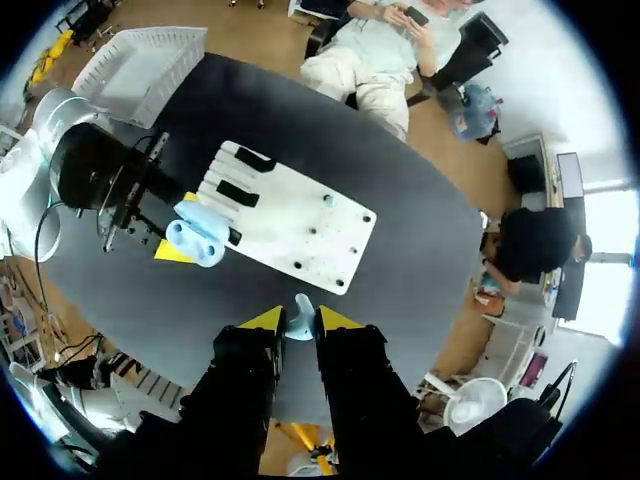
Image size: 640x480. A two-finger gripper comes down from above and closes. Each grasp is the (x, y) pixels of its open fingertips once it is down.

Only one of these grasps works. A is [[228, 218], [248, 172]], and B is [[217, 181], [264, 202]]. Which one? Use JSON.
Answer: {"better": "B", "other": "blocked"}

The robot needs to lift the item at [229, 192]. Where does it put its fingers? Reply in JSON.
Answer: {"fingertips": [[215, 182], [264, 206]]}

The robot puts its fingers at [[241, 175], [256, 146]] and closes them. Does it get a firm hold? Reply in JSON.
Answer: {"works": true}

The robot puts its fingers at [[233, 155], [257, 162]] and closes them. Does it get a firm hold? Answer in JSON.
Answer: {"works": false, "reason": "finger_hits_object"}

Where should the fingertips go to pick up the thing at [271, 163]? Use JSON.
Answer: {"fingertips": [[249, 174], [261, 152]]}

